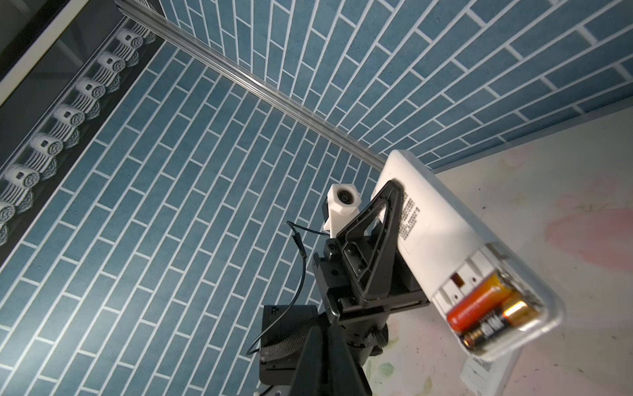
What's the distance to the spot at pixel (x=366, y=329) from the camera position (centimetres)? 20.8cm.
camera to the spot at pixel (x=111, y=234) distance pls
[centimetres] 55.0cm.
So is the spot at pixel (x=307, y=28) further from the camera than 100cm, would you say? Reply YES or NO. NO.
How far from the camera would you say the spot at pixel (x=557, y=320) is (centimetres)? 8.7cm.
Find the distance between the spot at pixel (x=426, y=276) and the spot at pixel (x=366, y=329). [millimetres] 99mm.
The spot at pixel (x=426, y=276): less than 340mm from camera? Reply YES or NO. YES.
